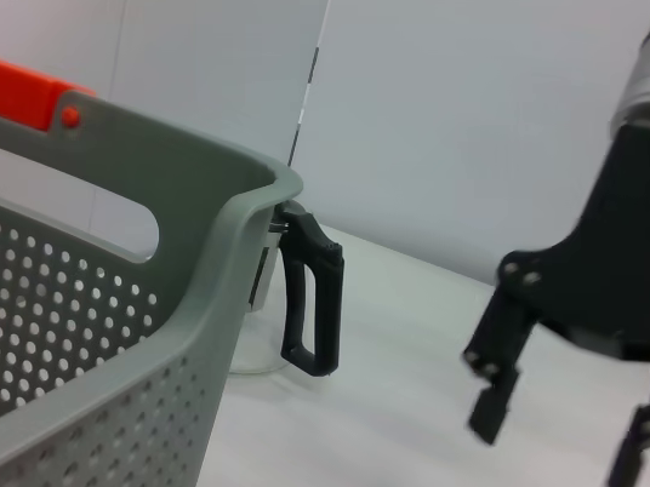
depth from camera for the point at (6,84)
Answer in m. Looks like 0.323 m.
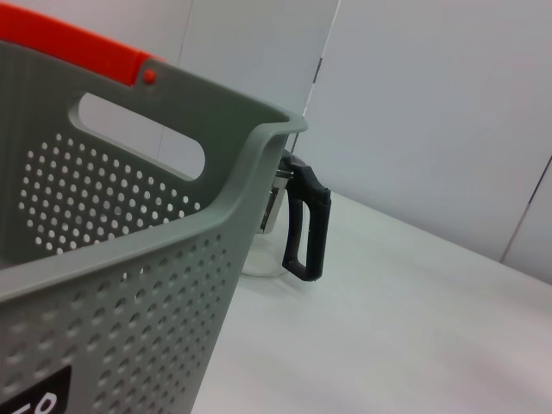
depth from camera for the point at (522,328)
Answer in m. Looks like 0.596 m.
